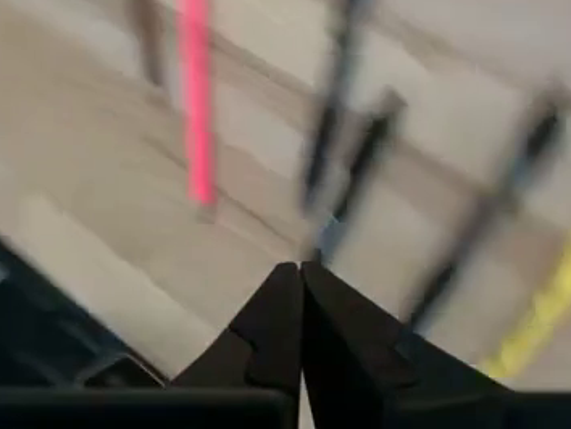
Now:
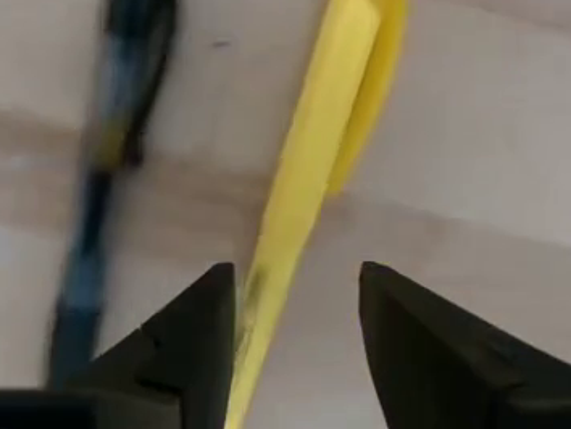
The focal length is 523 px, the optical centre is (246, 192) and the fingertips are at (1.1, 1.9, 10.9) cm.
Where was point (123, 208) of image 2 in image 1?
[491, 229]
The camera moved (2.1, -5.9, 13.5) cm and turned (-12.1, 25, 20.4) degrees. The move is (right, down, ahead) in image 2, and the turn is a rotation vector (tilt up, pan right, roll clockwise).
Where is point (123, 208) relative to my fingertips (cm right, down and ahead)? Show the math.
In image 1: (491, 229)
Lens distortion: small
Without the rotation = (491, 229) rotated by (12.1, -25, -20.4) degrees = (231, 78)
Shift in y = 78 − 208 = -130 px
Pixels from centre = 78 − 192 = -114 px
Depth = (focal length × move down − pixels from centre × move ahead) ÷ shift = (523 × (-5.9) − (-114) × 13.5) ÷ (-130) = (-3085.7 − (-1539)) ÷ (-130) = -1546.7 ÷ (-130) = 11.9 cm
Right of the camera = (x − centre x) × depth ÷ focal length = (123 − 246) × 11.9 ÷ 523 = -2.8 cm
Down from the camera = (y − centre y) × depth ÷ focal length = (208 − 192) × 11.9 ÷ 523 = 0.4 cm
From the fingertips = (right, down, depth) − fingertips = (-2.8, 0.4, 11.9) − (1.1, 1.9, 10.9) = (-3.9, -1.5, 1.0) cm
Between the fingers? maybe
